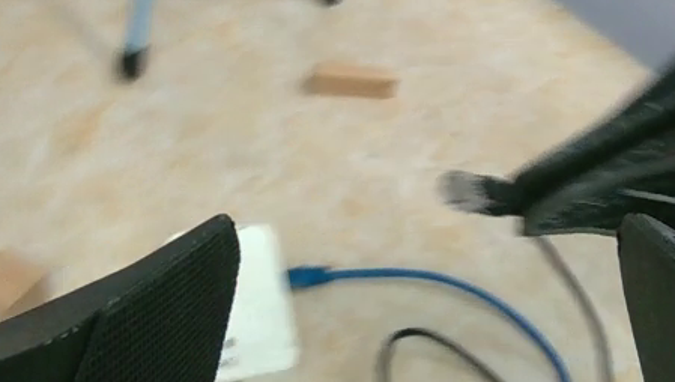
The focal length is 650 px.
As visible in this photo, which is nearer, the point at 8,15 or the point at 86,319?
the point at 86,319

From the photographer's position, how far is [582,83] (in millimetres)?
667

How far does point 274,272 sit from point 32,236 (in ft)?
0.508

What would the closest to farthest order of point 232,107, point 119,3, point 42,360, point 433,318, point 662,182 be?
point 42,360 < point 662,182 < point 433,318 < point 232,107 < point 119,3

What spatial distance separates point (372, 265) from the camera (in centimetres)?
48.1

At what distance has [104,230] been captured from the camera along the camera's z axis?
0.458 m

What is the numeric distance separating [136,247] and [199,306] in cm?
34.4

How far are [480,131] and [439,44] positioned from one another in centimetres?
12.0

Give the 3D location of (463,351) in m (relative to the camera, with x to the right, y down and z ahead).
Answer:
(0.089, 0.111, 0.451)

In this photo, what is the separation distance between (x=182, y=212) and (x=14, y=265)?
0.111 meters

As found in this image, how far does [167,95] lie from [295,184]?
0.128 m

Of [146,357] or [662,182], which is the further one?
[662,182]

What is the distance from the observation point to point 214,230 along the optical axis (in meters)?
0.139

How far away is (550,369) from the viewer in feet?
1.502

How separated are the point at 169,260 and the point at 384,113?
0.472 meters

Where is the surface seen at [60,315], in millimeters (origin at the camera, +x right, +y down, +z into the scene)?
(-37, 17, 96)

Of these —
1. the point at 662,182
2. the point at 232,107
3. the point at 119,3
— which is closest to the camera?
the point at 662,182

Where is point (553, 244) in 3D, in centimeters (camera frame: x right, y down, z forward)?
(18.0, 4.5, 52.6)

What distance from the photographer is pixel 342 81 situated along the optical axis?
22.19 inches

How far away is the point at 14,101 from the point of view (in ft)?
1.659

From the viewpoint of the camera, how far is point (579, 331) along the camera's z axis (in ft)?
1.579

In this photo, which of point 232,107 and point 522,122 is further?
point 522,122

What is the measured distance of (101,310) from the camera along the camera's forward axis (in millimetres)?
96
